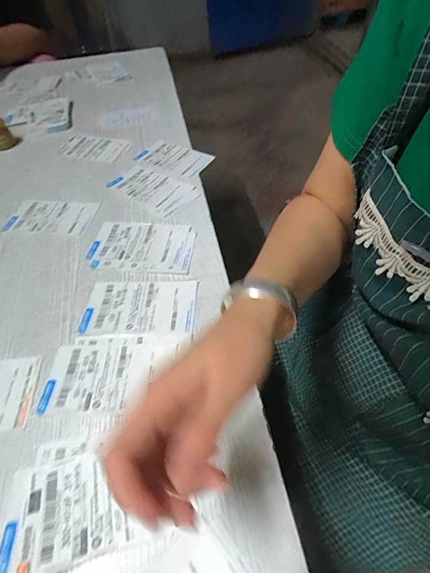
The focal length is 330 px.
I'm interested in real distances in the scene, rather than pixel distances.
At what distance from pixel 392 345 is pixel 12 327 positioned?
412 mm

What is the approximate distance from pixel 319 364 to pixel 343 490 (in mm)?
136

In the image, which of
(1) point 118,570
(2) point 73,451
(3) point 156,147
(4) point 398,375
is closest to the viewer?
(1) point 118,570

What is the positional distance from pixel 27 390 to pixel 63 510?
121 millimetres

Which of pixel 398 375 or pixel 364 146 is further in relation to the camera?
pixel 398 375

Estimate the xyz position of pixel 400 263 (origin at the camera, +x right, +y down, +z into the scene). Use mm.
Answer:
(132, -16, 236)

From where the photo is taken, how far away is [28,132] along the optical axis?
26.52 inches

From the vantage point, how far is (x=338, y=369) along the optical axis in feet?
1.27

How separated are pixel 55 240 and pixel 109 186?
132 mm

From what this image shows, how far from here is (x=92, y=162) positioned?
597 millimetres

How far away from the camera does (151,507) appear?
0.16 metres

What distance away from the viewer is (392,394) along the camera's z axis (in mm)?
330

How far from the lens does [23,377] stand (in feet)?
1.13

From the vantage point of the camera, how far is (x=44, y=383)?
339 mm

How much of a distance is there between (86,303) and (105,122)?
47.8 centimetres

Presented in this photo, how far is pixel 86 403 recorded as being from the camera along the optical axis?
32.4 cm

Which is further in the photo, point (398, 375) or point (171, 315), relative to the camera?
point (171, 315)

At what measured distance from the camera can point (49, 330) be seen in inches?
15.07

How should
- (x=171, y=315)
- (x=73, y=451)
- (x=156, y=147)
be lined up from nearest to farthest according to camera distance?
(x=73, y=451) → (x=171, y=315) → (x=156, y=147)

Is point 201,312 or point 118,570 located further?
point 201,312

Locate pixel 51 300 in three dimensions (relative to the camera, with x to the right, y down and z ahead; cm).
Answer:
(-20.1, 1.8, 40.8)

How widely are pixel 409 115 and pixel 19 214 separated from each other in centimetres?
52.0

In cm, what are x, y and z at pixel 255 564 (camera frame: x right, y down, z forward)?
(3.0, 20.4, 24.3)
